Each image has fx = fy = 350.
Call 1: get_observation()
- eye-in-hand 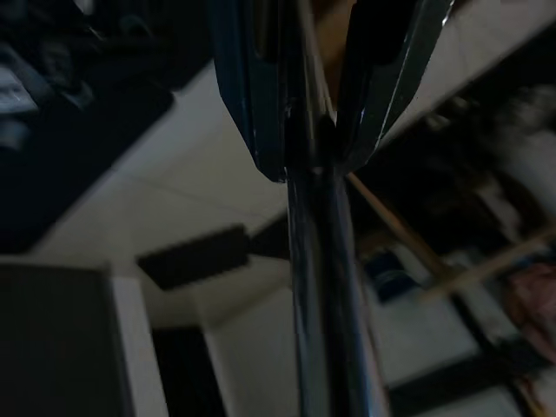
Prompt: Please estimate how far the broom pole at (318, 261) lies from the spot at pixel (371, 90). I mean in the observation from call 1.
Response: 1.5 inches.

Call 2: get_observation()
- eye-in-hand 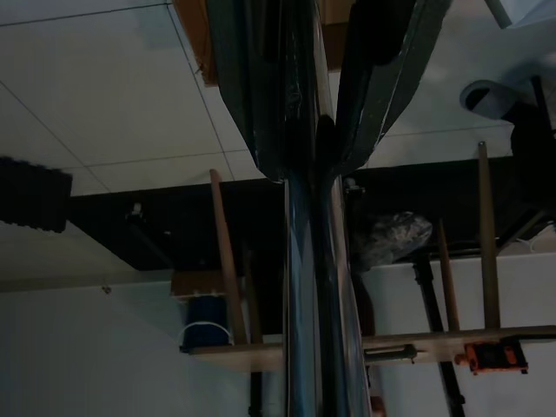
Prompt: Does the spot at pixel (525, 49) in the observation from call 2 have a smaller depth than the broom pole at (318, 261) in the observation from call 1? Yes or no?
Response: No.

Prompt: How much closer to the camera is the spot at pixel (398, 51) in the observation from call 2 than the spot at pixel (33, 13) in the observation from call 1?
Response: 24.1 inches.

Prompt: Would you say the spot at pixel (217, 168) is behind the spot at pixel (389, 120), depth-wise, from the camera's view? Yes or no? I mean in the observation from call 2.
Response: Yes.

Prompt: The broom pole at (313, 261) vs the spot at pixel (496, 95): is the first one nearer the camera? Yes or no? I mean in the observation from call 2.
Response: Yes.

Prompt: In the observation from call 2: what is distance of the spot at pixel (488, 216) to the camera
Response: 45.3 inches.

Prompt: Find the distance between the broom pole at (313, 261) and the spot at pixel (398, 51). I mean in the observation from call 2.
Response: 2.0 inches.

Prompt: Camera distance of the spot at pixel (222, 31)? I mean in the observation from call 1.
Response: 2.5 inches.

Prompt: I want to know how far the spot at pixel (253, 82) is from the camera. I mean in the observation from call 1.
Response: 2.6 inches.

